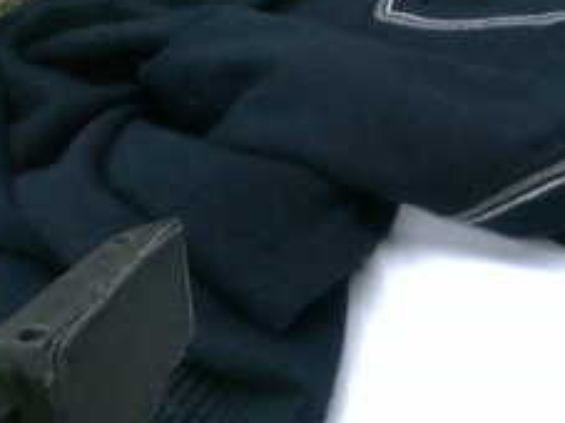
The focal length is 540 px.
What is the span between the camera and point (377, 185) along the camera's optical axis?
0.20 m

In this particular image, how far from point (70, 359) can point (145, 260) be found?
0.02m

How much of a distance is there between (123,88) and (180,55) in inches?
1.40

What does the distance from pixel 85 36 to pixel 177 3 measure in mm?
71

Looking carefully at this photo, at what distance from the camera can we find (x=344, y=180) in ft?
0.66

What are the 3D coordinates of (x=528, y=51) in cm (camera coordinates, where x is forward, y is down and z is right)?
(25.0, -8.0, 12.1)

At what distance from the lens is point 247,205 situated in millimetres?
202

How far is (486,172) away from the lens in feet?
0.62

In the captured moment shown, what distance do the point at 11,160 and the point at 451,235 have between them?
189mm

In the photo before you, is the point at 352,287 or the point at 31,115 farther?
the point at 31,115

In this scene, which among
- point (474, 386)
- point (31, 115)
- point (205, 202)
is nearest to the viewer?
point (474, 386)

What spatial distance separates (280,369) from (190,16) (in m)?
0.17

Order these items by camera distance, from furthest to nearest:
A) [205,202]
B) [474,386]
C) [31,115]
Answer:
[31,115] > [205,202] > [474,386]

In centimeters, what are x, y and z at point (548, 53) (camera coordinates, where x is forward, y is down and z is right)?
(24.5, -7.7, 12.9)

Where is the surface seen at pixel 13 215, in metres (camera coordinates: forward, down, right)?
(0.235, 0.001, -0.104)

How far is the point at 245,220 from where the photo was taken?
20.2 centimetres

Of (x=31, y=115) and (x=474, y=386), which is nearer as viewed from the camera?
(x=474, y=386)

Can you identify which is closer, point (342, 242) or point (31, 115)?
point (342, 242)

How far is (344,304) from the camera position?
0.20 m

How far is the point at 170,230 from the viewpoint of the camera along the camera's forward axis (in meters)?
0.10

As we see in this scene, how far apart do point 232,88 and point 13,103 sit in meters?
0.11

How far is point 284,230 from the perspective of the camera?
0.20 m

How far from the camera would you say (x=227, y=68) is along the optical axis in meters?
0.23
